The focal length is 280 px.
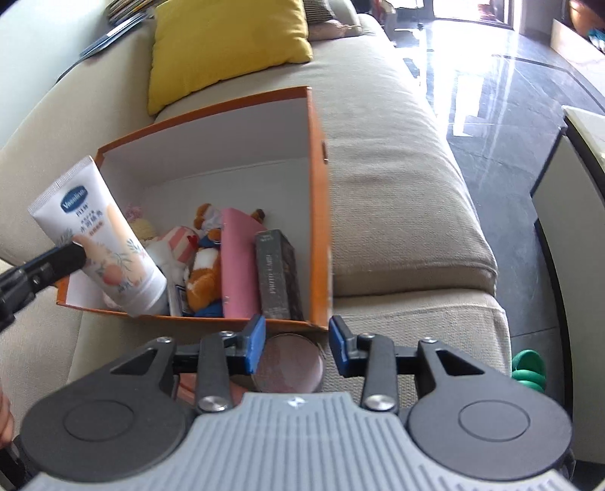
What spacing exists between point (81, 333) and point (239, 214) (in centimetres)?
36.8

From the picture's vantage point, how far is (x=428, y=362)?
7.3 centimetres

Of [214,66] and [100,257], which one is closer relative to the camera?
[100,257]

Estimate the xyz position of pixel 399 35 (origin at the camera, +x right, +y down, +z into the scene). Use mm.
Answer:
(690, -1491, 1401)

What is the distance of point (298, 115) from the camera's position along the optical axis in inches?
10.66

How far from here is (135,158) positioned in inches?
12.85

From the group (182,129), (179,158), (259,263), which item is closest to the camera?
(259,263)

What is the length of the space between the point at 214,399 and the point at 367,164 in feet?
1.109

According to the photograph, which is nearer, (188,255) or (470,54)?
(188,255)

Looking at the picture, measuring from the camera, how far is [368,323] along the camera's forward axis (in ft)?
0.899

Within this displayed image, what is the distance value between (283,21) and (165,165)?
449 mm

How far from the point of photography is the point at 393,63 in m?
0.488

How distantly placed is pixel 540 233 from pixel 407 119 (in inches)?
22.74

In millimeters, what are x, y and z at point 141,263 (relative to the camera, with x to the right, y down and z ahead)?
(-108, 5, 178)

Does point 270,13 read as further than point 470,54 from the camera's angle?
No

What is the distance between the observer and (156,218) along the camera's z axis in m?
0.368

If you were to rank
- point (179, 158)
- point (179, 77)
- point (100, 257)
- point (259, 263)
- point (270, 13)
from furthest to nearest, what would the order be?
1. point (179, 77)
2. point (270, 13)
3. point (179, 158)
4. point (259, 263)
5. point (100, 257)

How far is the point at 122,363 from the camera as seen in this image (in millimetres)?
66

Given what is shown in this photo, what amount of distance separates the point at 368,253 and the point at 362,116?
232 millimetres

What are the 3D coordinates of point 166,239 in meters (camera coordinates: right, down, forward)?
(-0.142, -0.018, 0.288)

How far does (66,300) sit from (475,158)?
3.580 feet

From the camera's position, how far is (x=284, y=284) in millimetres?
237

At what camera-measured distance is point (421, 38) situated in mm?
1321
